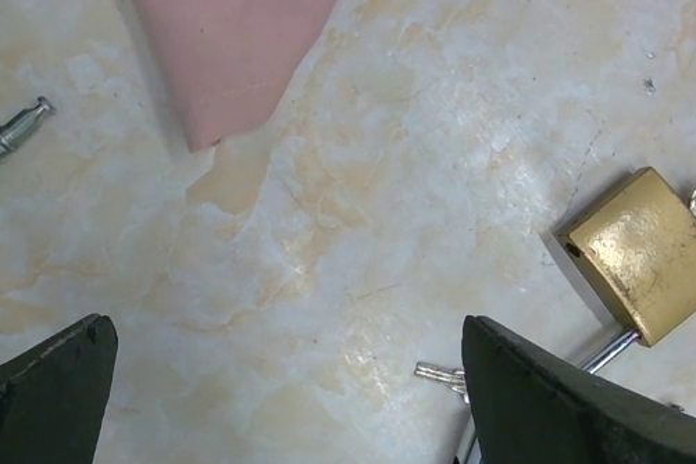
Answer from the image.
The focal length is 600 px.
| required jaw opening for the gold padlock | 0.053 meters |
